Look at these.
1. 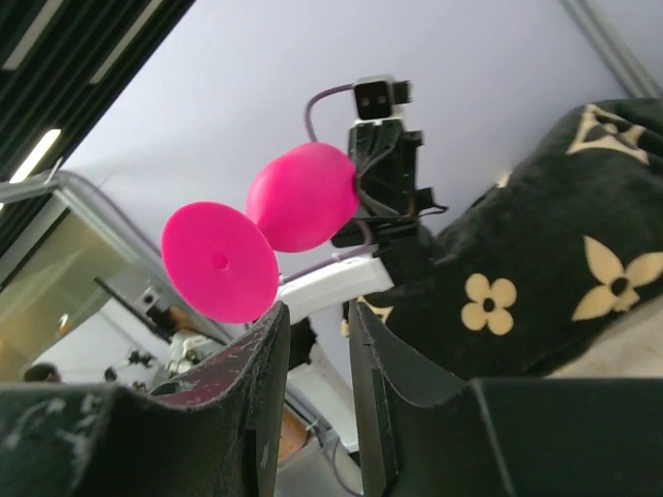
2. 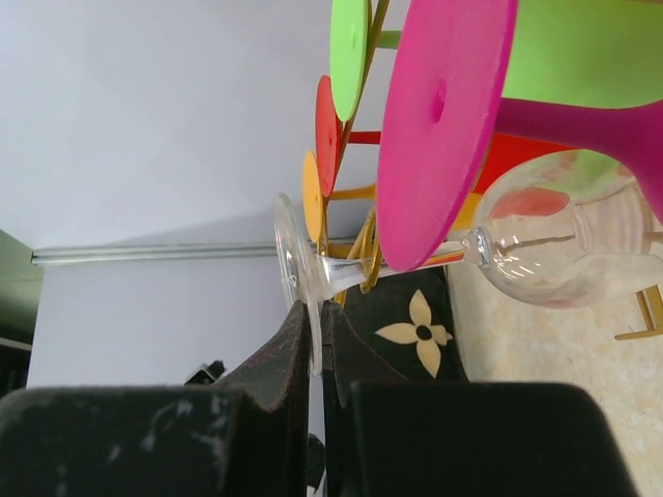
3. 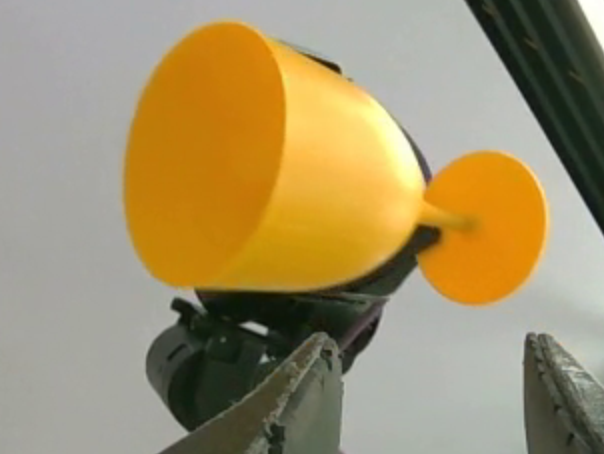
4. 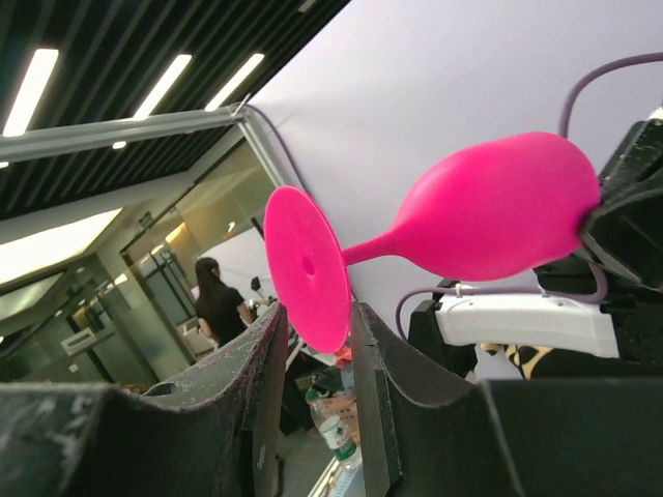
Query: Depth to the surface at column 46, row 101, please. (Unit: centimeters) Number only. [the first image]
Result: 268.1
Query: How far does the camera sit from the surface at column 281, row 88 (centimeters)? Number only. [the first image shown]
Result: 81.7
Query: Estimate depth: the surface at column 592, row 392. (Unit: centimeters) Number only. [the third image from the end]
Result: 47.9
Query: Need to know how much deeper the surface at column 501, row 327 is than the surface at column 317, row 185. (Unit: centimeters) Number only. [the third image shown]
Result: 74.5
